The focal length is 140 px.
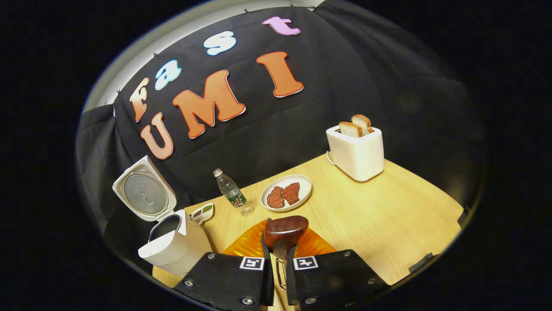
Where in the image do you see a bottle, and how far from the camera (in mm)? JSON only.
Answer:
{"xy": [230, 194], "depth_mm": 424}

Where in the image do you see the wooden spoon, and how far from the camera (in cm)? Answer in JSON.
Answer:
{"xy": [285, 231], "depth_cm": 8.2}

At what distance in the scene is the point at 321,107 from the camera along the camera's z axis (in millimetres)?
639

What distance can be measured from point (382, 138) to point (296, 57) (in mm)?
745

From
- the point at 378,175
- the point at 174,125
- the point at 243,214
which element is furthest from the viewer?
the point at 174,125

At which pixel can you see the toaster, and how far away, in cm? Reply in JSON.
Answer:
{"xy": [355, 151], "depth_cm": 33.0}

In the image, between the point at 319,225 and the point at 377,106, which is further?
the point at 377,106

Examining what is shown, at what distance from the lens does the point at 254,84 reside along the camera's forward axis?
57.2 centimetres

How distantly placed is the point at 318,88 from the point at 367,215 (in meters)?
0.660

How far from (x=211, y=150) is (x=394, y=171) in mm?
827

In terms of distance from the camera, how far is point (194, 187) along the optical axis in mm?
771

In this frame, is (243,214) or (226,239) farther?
(243,214)

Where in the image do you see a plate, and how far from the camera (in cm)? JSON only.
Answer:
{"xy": [302, 183], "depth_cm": 50.9}

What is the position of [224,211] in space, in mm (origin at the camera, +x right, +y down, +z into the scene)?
(-240, 267, 544)

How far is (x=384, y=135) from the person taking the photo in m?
0.683

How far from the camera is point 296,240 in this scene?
0.083m

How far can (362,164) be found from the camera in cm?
33.6

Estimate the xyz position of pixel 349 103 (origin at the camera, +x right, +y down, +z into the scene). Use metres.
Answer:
(0.390, -0.348, 0.626)

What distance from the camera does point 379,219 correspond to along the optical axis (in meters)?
0.227

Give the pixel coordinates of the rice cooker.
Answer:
(170,246)

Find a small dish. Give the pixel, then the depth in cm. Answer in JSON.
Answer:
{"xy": [202, 212], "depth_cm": 57.9}

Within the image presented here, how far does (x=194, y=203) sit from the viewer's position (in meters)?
0.836

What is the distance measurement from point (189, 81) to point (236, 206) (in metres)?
0.748
